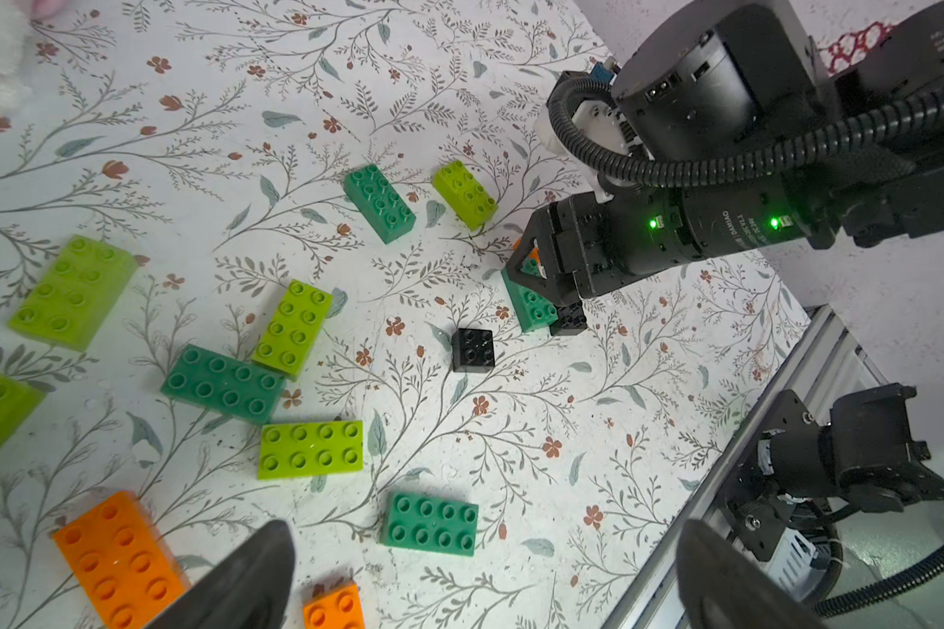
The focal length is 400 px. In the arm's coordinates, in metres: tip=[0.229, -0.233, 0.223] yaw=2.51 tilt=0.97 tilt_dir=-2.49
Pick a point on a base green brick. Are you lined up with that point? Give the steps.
Base green brick: pixel (369, 189)
Going straight down, the gripper lands at: (370, 524)
Gap right in the image ≈ -0.035 m
Gap up in the image ≈ 0.249 m
Image right, in the arm's axes = (cos(yaw), sin(yaw)) = (cos(2.51), sin(2.51)) = (-0.807, 0.590)
Image up, in the arm's axes = (-sin(yaw), cos(yaw)) = (-0.590, -0.807)
Move = gap right · image right + gap up · image up = -0.035 · (-0.807, 0.590) + 0.249 · (-0.590, -0.807) = (-0.119, -0.222) m
New position = tip + move = (0.229, -0.233) + (-0.119, -0.222) = (0.110, -0.455) m
Length of the move = √((-0.119)² + (-0.222)²) = 0.252 m
Lined up (within 0.02 m)? 0.252 ≥ 0.02, so no
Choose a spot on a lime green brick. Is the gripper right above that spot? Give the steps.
Lime green brick: pixel (65, 309)
Going straight down, the gripper lands at: (370, 524)
Gap right in the image ≈ -0.199 m
Gap up in the image ≈ 0.112 m
Image right, in the arm's axes = (cos(yaw), sin(yaw)) = (cos(2.51), sin(2.51)) = (-0.807, 0.590)
Image up, in the arm's axes = (-sin(yaw), cos(yaw)) = (-0.590, -0.807)
Move = gap right · image right + gap up · image up = -0.199 · (-0.807, 0.590) + 0.112 · (-0.590, -0.807) = (0.095, -0.208) m
New position = tip + move = (0.229, -0.233) + (0.095, -0.208) = (0.324, -0.441) m
Length of the move = √(0.095² + (-0.208)²) = 0.229 m
Lined up (within 0.02 m)? 0.229 ≥ 0.02, so no
